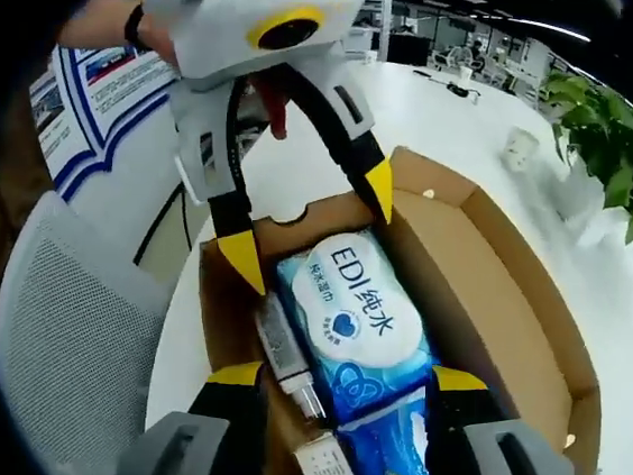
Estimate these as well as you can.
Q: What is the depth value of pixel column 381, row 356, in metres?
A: Somewhere near 0.127m.
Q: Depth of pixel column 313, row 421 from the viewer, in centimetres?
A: I'd estimate 14.6cm.
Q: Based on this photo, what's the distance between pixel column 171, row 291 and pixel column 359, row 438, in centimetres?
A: Around 27.2cm, point to point.
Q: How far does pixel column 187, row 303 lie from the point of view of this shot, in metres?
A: Looks like 0.235m.
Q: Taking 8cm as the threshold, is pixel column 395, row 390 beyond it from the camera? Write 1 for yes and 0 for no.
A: 1
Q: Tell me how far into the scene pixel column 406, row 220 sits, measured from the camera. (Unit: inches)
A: Around 6.5in.
